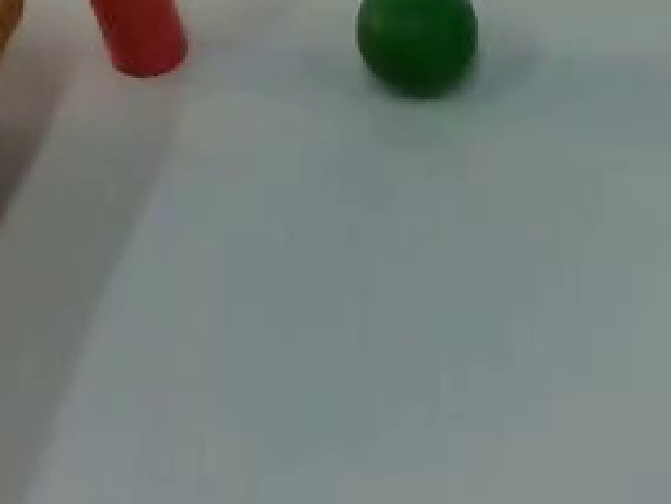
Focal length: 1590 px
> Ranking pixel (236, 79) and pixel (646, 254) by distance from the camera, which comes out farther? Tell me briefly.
pixel (236, 79)
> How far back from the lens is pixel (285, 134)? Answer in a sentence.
It's 58.1 cm away.
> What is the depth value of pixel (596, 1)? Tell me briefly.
Around 60.9 cm.
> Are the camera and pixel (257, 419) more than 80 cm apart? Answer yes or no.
No
